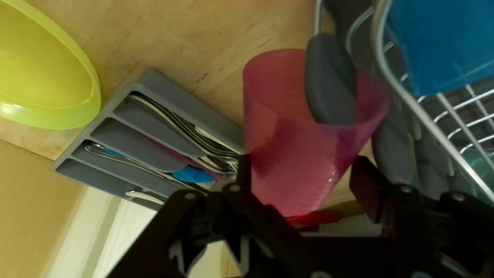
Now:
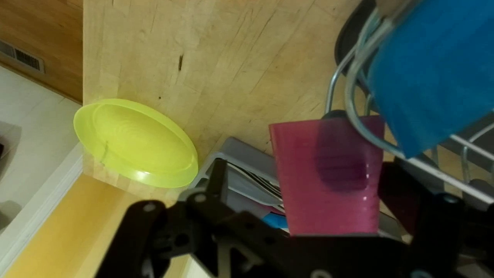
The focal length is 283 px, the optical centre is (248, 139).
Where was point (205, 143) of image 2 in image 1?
[113, 72]
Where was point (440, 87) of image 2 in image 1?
moved
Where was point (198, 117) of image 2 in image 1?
[108, 33]
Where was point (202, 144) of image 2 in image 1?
[109, 74]
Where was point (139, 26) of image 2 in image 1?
out of view
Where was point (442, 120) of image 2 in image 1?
moved
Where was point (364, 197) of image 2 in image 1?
moved
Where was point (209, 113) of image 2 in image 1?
[125, 29]
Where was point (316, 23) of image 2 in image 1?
out of view
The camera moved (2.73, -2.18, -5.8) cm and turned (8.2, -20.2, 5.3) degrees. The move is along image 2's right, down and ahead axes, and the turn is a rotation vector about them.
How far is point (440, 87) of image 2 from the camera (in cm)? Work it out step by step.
Same point in image 1: it moved, so can't triangulate
Depth ≈ 10.4 cm
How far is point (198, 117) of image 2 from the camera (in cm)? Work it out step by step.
Same point in image 1: (108, 33)
Lens distortion: small
With the camera's turn undone = (108, 33) rotated by (-8.2, 20.2, -5.3) degrees = (215, 93)
Shift in y = 93 − 117 = -24 px
Pixels from centre = 93 − 139 = -46 px
Depth = (focal length × move down − pixels from centre × move ahead) / shift = (283 × (-2.18) − (-46) × (-5.8)) / (-24) = (-616.94 − 266.8) / (-24) = -883.74 / (-24) = 36.8 cm
